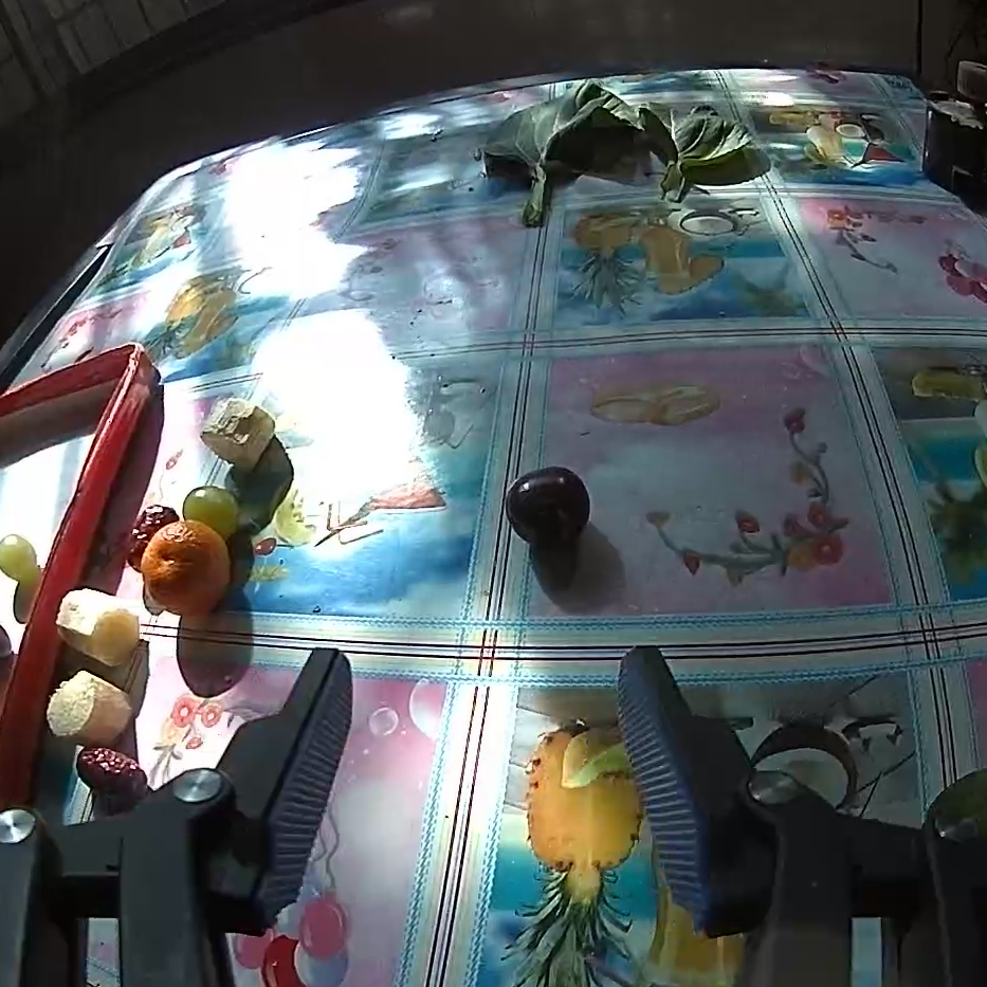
Range to the round dark purple plum near 544,503 in cm? Use a full sentence.
Seen from the camera, the round dark purple plum near 544,503 lies at a depth of 21.1 cm.

What's the range from the camera to the green grape near 209,507 in cm? Use a full sentence.
The distance between the lens and the green grape near 209,507 is 25.0 cm.

How wide is the round dark purple plum near 544,503 where the fingers would close on it in cm? Use a full sentence.
The true width of the round dark purple plum near 544,503 is 2.8 cm.

What is the distance between the green grape near 209,507 and the round dark purple plum near 544,503, measured point to point in cm? Use a full sentence.
A string stretched from the green grape near 209,507 to the round dark purple plum near 544,503 would measure 13.7 cm.

The orange near 185,560 — depth in cm? Use a full sentence.
The orange near 185,560 lies at roughly 22.2 cm from the camera.

